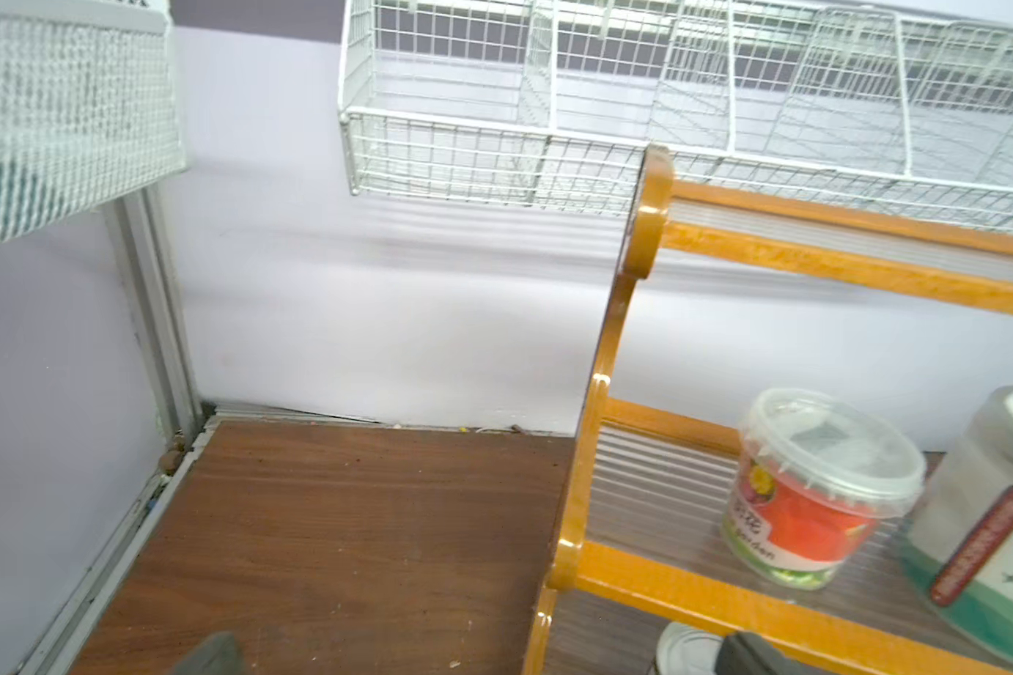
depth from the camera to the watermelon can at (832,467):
0.202 meters
